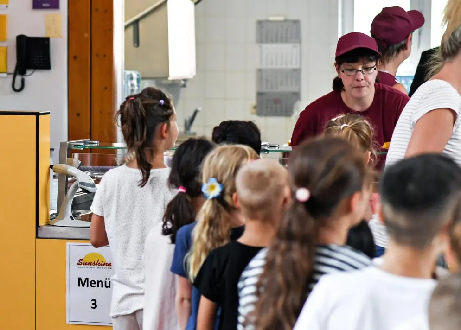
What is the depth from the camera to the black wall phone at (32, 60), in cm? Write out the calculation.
Opposite edges: (24, 34), (18, 92)
Real size across the view: about 38.1 cm
Size in the image = sqrt((24 - 18)^2 + (92 - 34)^2) = 58 px
Focal length: about 1290 px
Distance = focal length * real size / size in the image = 1290 * 38.1 / 58 = 847.4 cm
